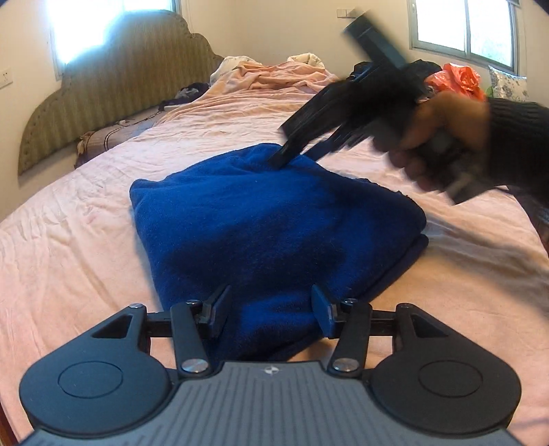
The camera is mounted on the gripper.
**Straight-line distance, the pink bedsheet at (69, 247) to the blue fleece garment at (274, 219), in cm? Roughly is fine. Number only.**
24

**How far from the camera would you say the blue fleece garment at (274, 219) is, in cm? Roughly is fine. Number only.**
19

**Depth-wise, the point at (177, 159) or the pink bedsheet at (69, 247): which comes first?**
pink bedsheet at (69, 247)

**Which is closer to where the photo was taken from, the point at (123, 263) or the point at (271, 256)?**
point at (271, 256)

